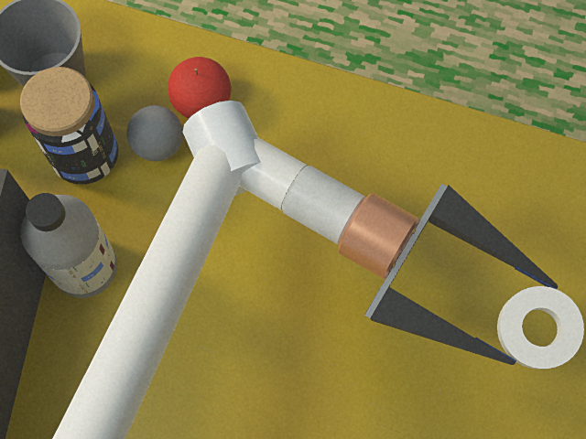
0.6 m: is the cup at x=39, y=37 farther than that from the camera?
Yes.

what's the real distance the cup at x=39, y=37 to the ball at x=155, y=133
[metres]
0.18 m.

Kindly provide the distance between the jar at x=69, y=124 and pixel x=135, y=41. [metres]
0.21 m.

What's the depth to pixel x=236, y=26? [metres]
2.00 m.

